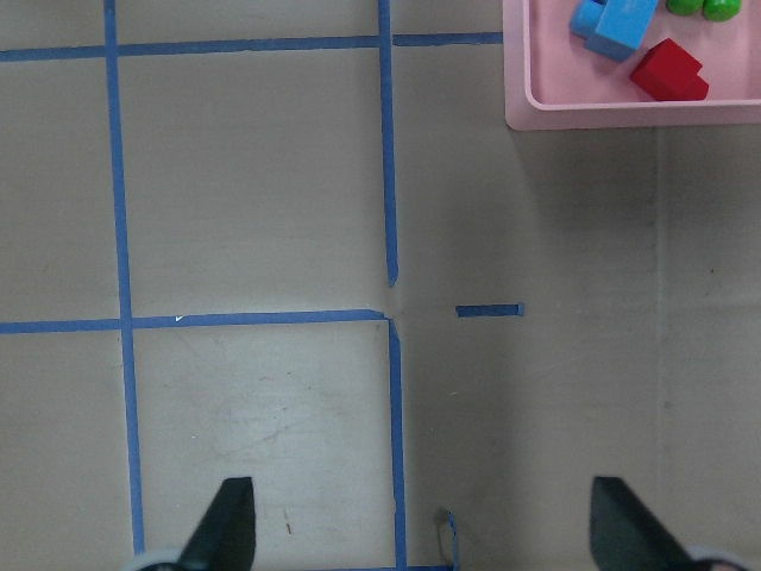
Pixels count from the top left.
Query: What's the planar correction from the current tool axis to the blue block at column 612, row 23?
Result: 17.1 cm to the right / 23.8 cm up.
Query: For the gripper to line up with the red block at column 670, row 70, what vertical move in the gripper's own frame is needed?
Result: 20.1 cm up.
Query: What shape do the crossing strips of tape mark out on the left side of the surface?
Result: They mark out rectangles, like a grid.
Query: is the gripper right of the red block at column 670, row 70
Result: Nope.
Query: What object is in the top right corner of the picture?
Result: It is a pink bin or tray with some coloured toy-like pieces in it.
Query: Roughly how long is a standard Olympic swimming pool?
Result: An Olympic swimming pool is about 50 metres long.
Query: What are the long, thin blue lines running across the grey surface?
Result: They are strips of blue tape.
